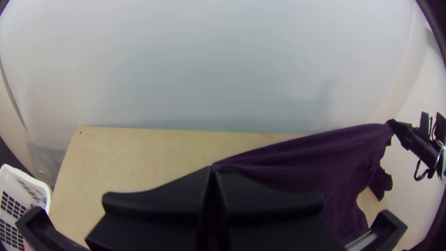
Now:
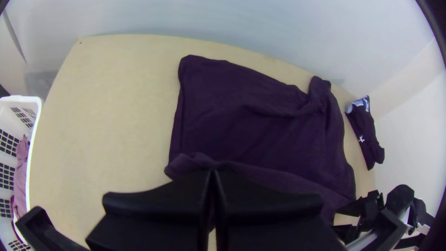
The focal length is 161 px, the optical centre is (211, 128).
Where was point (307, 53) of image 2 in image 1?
[307, 118]
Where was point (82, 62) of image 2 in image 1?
[92, 159]
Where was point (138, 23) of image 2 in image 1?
[141, 119]
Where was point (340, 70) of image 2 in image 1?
[340, 120]
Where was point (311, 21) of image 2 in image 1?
[307, 88]
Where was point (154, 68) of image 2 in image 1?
[166, 171]
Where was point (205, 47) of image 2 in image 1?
[211, 141]
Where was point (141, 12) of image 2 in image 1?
[143, 108]
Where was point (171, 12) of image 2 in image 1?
[173, 107]
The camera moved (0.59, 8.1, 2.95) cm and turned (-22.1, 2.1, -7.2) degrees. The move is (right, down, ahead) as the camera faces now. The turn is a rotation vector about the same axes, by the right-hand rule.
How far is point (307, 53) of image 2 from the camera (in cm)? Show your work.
Same point in image 1: (307, 118)
Lens distortion: too large to triangulate
Depth ≈ 45.1 cm
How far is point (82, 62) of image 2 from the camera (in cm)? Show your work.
Same point in image 1: (92, 159)
Lens distortion: too large to triangulate
Depth ≈ 28.1 cm
